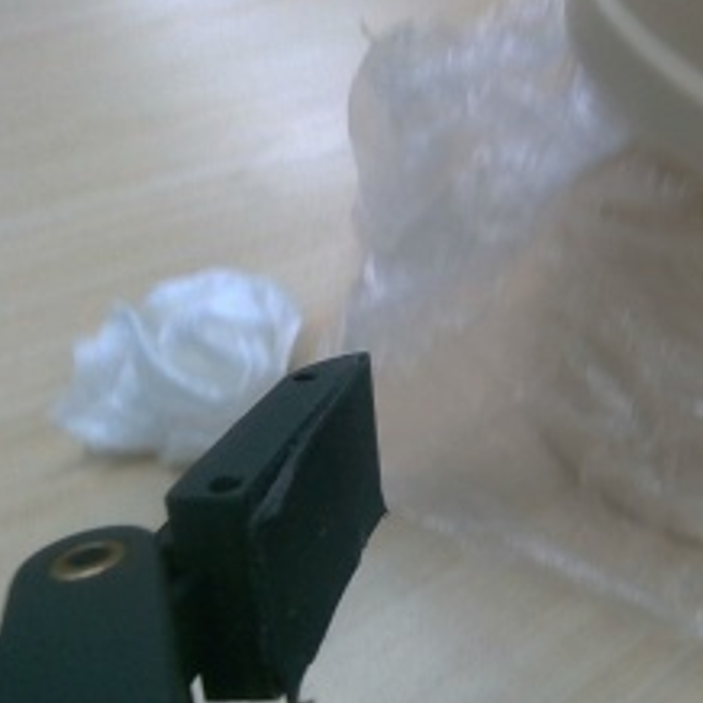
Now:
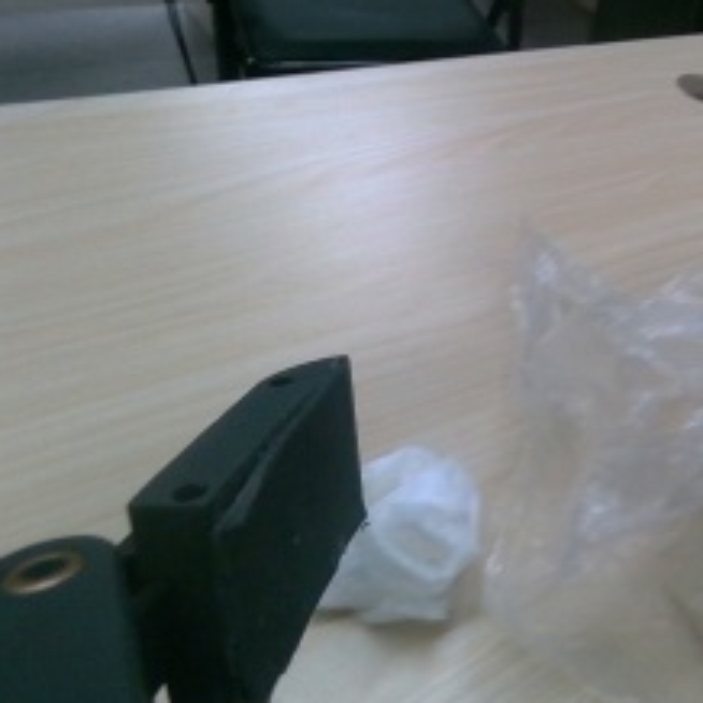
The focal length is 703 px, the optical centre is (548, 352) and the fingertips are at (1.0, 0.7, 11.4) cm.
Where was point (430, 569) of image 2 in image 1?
[214, 385]
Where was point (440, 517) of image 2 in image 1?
[232, 330]
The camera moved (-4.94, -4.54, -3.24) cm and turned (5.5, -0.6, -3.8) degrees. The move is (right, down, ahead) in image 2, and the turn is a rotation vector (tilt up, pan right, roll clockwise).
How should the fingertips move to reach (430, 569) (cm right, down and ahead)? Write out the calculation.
Same point in image 1: (214, 385)
Lens distortion: small
Corrected for the turn = (214, 385) rotated by (-5.5, 0.6, 3.8) degrees = (217, 431)
Parallax in x = 217 - 430 = -213 px
Pixels from centre = 217 - 548 = -331 px
Depth = (focal length · move right - pixels from centre · move ahead) / parallax = (703 · (-4.94) - (-331) · (-3.24)) / (-213) = (-3472.82 - 1072.44) / (-213) = -4545.26 / (-213) = 21.3 cm
Right of the camera = (x - centre x) · depth / focal length = (430 - 548) · 21.3 / 703 = -3.6 cm
Down from the camera = (y - centre y) · depth / focal length = (569 - 352) · 21.3 / 703 = 6.6 cm
Offset = (right, down, depth) - fingertips = (-3.6, 6.6, 21.3) - (1.0, 0.7, 11.4) = (-4.6, 5.9, 9.9) cm
Would the fingertips close on that exact spot? no
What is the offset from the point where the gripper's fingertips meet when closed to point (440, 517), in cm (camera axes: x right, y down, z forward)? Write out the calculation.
Same point in image 1: (232, 330)
Lens distortion: small
Corrected for the turn = (232, 330) rotated by (-5.5, 0.6, 3.8) degrees = (241, 377)
Parallax in x = 241 - 440 = -199 px
Pixels from centre = 241 - 548 = -307 px
Depth = (focal length · move right - pixels from centre · move ahead) / parallax = (703 · (-4.94) - (-307) · (-3.24)) / (-199) = (-3472.82 - 994.68) / (-199) = -4467.5 / (-199) = 22.4 cm
Right of the camera = (x - centre x) · depth / focal length = (440 - 548) · 22.4 / 703 = -3.4 cm
Down from the camera = (y - centre y) · depth / focal length = (517 - 352) · 22.4 / 703 = 5.3 cm
Offset = (right, down, depth) - fingertips = (-3.4, 5.3, 22.4) - (1.0, 0.7, 11.4) = (-4.4, 4.6, 11.0) cm
Would the fingertips close on that exact spot? no
